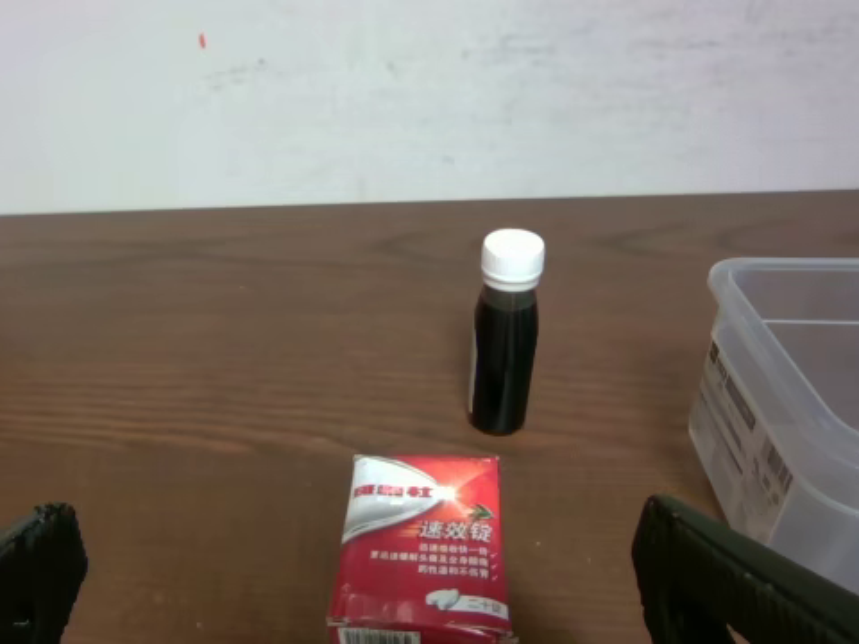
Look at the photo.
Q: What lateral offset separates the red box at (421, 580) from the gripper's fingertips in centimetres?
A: right 3.0 cm
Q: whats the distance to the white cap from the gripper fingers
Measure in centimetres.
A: 21.4 cm
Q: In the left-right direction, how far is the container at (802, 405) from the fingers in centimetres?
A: right 15.9 cm
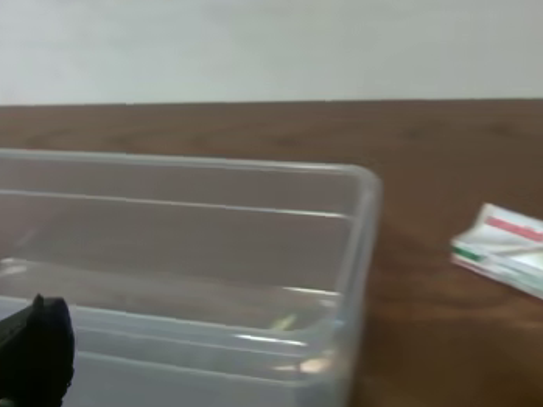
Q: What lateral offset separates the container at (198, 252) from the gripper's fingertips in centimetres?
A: left 8.7 cm
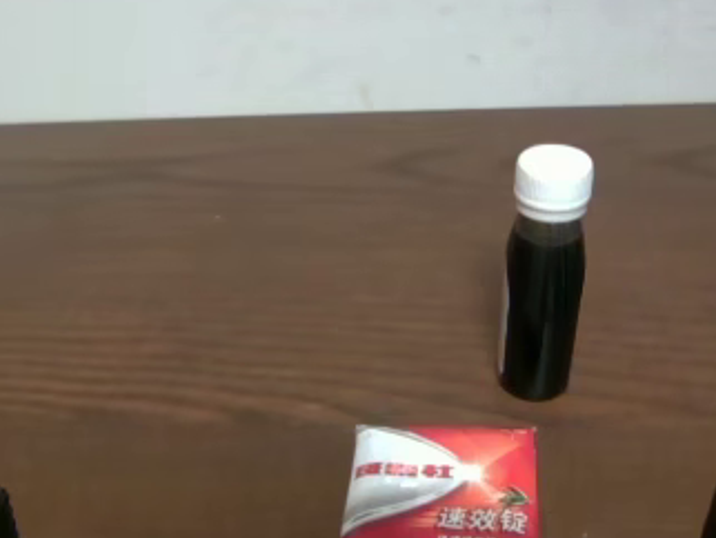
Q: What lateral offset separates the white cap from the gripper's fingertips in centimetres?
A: right 8.0 cm
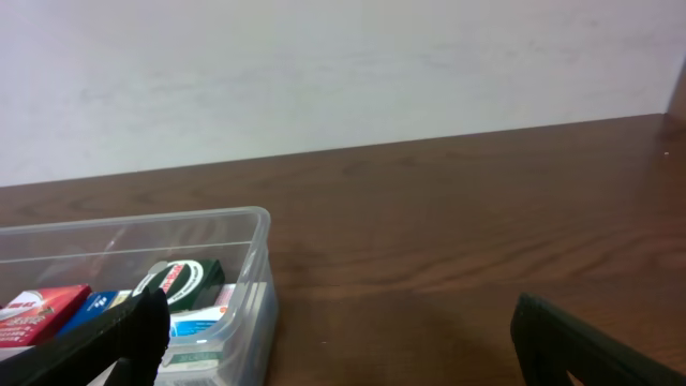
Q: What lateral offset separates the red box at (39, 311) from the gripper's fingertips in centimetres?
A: left 25.6 cm
